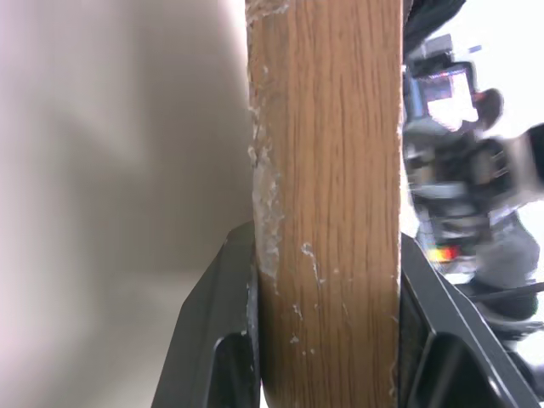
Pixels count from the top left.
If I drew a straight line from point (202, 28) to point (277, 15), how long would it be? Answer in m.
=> About 0.093 metres
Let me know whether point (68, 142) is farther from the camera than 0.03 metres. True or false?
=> True
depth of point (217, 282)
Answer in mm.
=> About 63 millimetres
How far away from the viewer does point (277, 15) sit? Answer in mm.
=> About 59 millimetres
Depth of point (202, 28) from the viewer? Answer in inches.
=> About 5.4 inches
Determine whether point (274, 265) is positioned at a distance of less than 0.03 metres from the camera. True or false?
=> False
